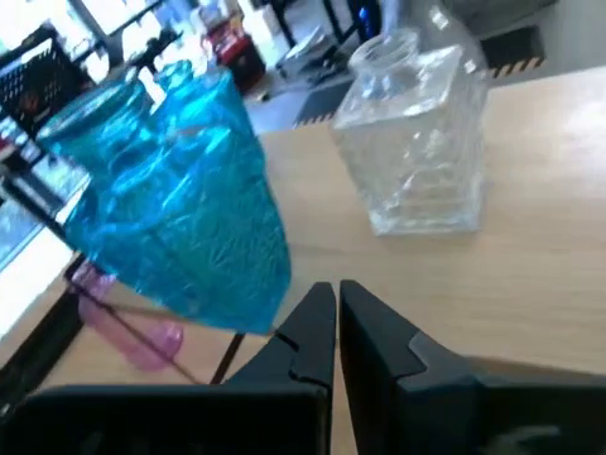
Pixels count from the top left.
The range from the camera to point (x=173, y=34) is 271.5 centimeters.
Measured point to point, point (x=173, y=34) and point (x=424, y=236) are 297.1 centimeters apart.
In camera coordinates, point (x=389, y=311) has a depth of 8.6 centimeters.
